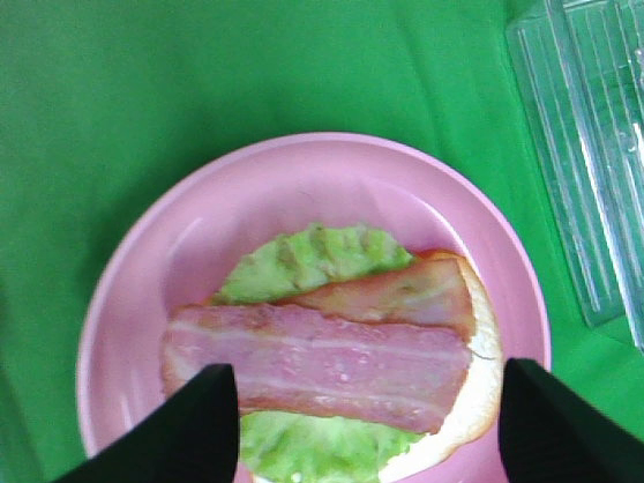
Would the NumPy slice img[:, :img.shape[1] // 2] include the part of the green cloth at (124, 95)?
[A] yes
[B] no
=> [A]
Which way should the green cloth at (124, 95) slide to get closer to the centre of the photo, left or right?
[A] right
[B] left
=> [A]
